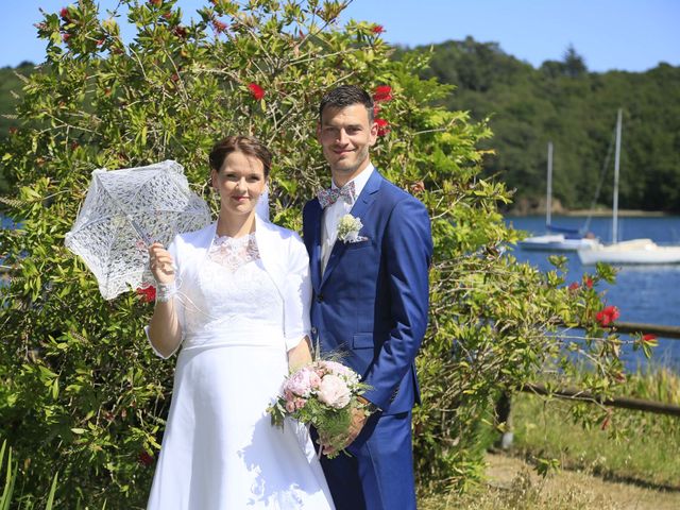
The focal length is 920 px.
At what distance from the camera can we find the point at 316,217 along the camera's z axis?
12.9 feet

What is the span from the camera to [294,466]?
3.64 m

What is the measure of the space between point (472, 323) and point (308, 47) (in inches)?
77.3

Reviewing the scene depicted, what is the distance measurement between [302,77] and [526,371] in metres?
2.22

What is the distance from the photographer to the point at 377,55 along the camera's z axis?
18.4 ft

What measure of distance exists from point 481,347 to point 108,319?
7.45 ft

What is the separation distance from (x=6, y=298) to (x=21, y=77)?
1.27 metres

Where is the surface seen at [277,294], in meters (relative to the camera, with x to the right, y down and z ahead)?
(-0.25, 0.16, 3.75)

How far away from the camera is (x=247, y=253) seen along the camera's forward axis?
12.5 feet

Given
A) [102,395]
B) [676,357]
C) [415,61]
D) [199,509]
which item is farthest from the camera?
[676,357]

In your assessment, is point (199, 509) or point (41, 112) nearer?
point (199, 509)

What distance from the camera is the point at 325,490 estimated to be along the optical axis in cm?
367

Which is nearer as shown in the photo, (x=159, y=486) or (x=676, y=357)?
(x=159, y=486)

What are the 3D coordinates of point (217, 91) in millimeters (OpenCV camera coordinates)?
(-691, -918, 5160)

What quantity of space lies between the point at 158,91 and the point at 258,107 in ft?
1.90

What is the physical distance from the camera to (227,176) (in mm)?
3719

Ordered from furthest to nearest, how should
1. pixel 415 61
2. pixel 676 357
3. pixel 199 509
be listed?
1. pixel 676 357
2. pixel 415 61
3. pixel 199 509

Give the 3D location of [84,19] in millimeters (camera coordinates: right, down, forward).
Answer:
(-1447, -1333, 5191)

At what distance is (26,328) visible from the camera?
5.36m

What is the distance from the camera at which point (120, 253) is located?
13.3ft

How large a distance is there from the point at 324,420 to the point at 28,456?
2740 mm

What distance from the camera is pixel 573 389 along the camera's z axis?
6.70m

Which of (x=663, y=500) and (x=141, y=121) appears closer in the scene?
(x=141, y=121)
